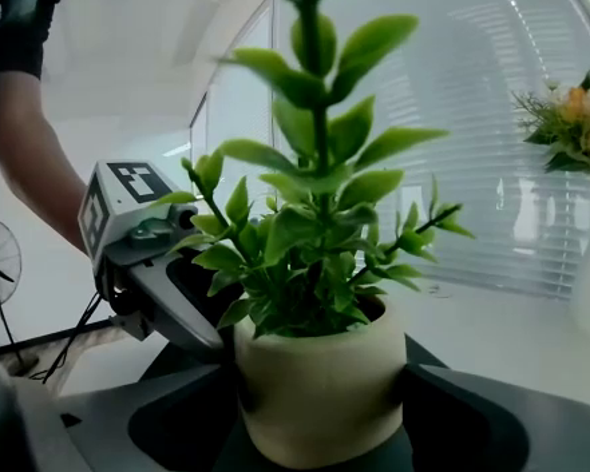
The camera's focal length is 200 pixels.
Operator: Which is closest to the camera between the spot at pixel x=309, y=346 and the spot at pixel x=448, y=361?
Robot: the spot at pixel x=309, y=346
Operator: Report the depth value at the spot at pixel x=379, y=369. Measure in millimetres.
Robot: about 73 millimetres
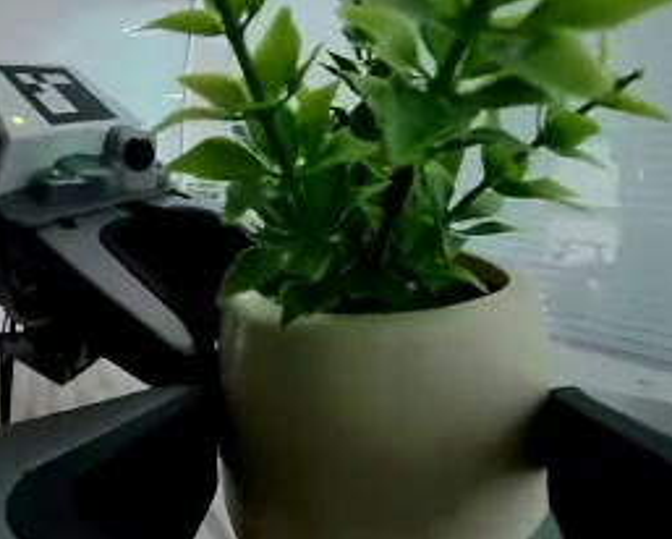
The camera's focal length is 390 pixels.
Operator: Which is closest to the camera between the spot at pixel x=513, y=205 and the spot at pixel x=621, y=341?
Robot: the spot at pixel x=621, y=341
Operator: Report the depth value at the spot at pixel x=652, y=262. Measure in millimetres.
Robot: about 534 millimetres
